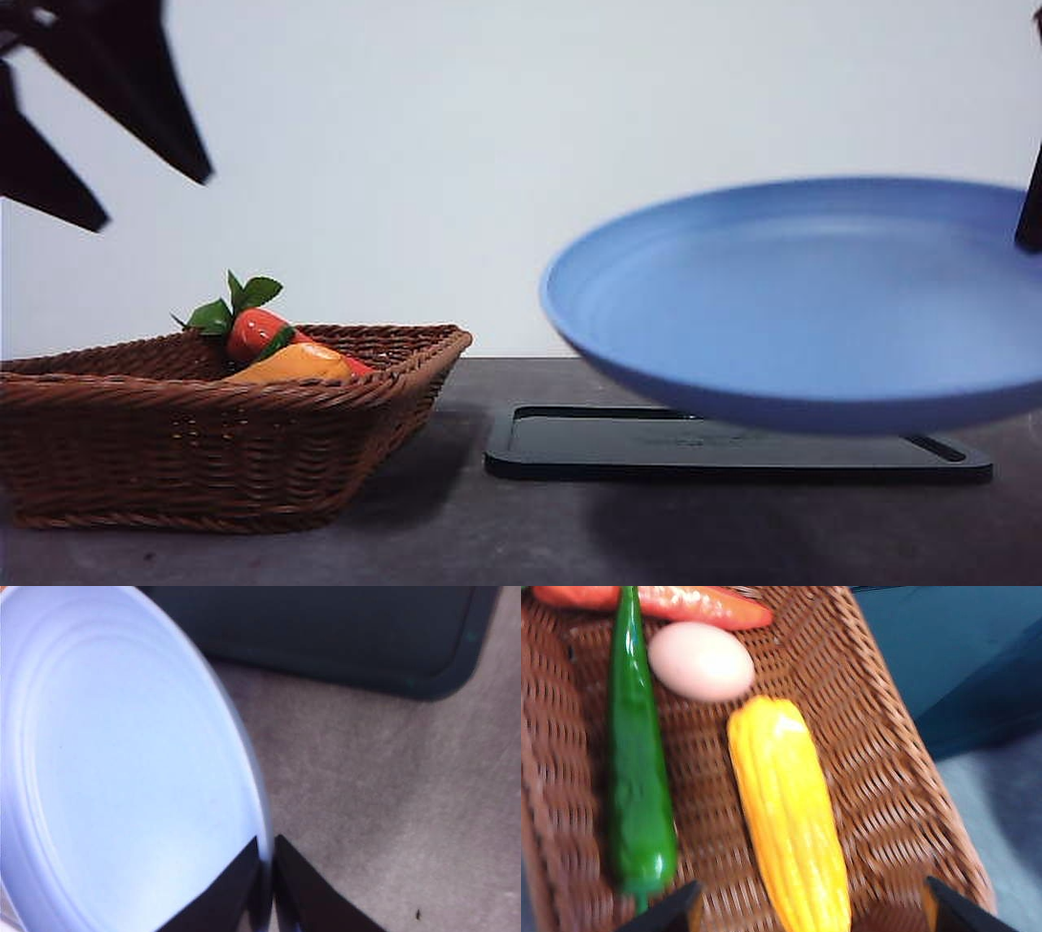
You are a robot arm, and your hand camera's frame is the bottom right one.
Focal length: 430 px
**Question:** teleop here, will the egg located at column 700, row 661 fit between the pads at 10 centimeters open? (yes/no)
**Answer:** Yes

